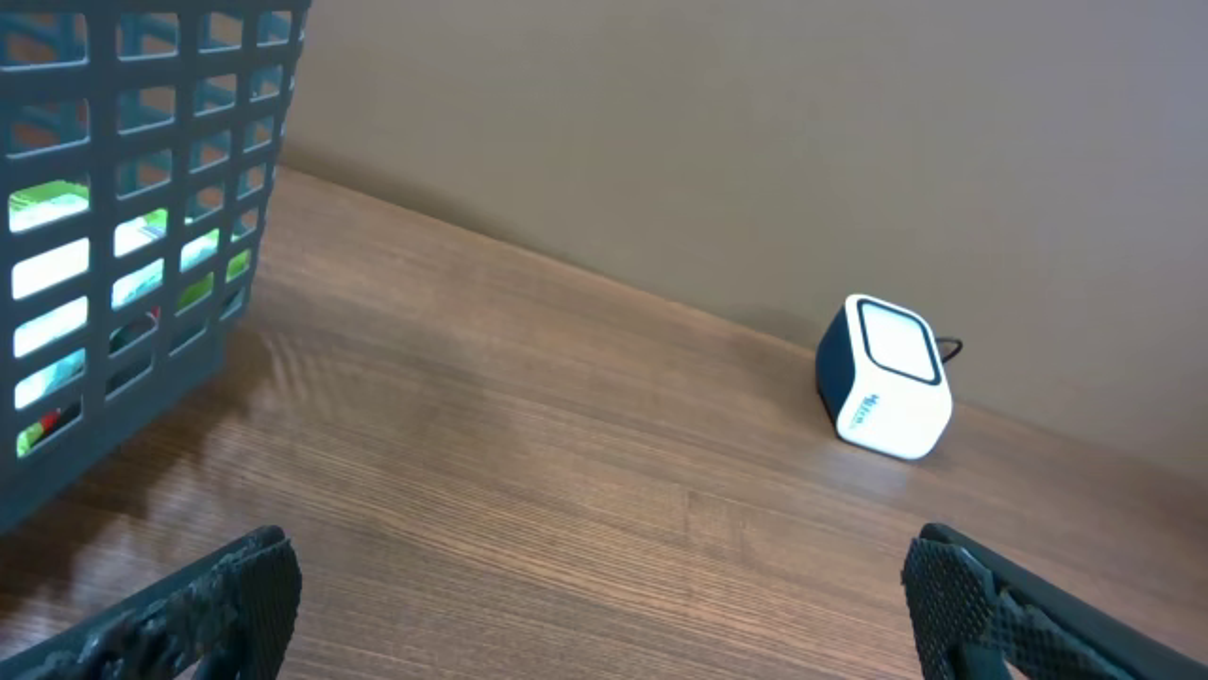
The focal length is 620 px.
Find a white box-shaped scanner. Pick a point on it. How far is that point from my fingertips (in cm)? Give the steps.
Where the fingertips would meet: at (600, 559), depth ≈ 9.5 cm
White box-shaped scanner: at (882, 384), depth ≈ 48.3 cm
Ahead = object depth - fingertip depth = 48.3 - 9.5 = 38.8 cm
Right of the fingertips ≈ 21.9 cm
Down from the fingertips ≈ 0.0 cm
Total distance = √(ahead² + right² + down²) = √(38.8² + 21.9² + 0.0²) = 44.6 cm
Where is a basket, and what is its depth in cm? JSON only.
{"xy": [148, 82], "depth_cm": 19.1}
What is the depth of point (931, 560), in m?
0.088
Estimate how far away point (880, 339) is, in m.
0.519
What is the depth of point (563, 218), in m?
0.608
